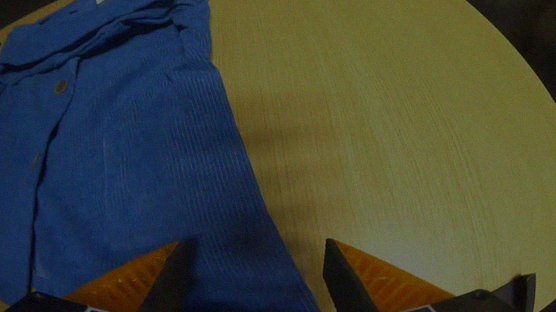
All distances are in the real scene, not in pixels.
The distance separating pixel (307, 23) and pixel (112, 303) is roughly 35.5 cm.
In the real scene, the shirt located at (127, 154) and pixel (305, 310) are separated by 20.0 cm, point to point.
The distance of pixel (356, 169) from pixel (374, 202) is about 3.6 cm.
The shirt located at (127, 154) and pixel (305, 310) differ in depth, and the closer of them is pixel (305, 310).
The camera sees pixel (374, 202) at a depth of 21.3 cm.
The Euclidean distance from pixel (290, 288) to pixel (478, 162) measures 21.5 cm.
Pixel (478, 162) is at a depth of 22.3 cm.
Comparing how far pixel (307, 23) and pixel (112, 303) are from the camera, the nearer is pixel (112, 303).
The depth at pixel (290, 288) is 16.6 cm.
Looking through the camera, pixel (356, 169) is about 22.6 cm away.
